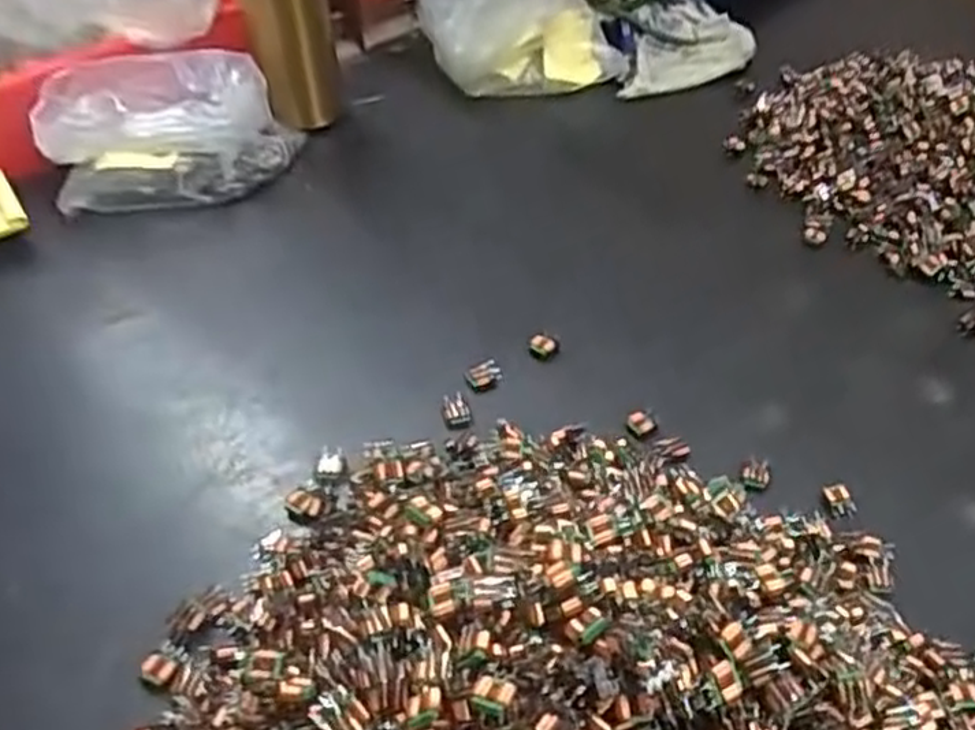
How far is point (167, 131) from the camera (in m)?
0.612
